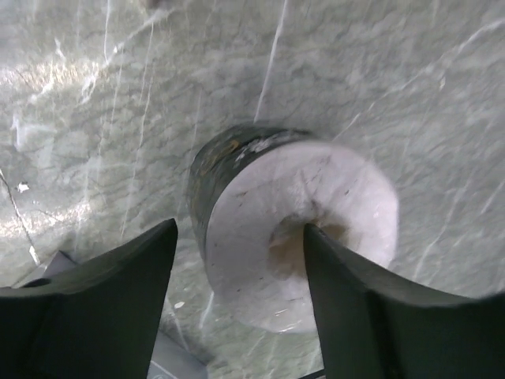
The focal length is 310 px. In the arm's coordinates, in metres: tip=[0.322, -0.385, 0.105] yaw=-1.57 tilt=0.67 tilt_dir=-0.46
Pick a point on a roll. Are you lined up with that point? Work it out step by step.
Roll: pixel (263, 181)
Spot straight below the gripper: (239, 228)
Gap right in the picture ≈ 0.006 m
Gap up in the picture ≈ 0.027 m
Picture right, in the arm's axes = (cos(yaw), sin(yaw)) = (cos(-1.57), sin(-1.57)) = (0.001, -1.000)
Picture up, in the arm's axes = (-sin(yaw), cos(yaw)) = (1.000, 0.001)
Move = gap right × picture right + gap up × picture up = 0.006 × (0.001, -1.000) + 0.027 × (1.000, 0.001) = (0.027, -0.006) m
New position = tip + move = (0.322, -0.385) + (0.027, -0.006) = (0.349, -0.391) m
Length of the move = √(0.027² + (-0.006)²) = 0.028 m
Lined up (within 0.02 m)? 0.028 ≥ 0.02, so no
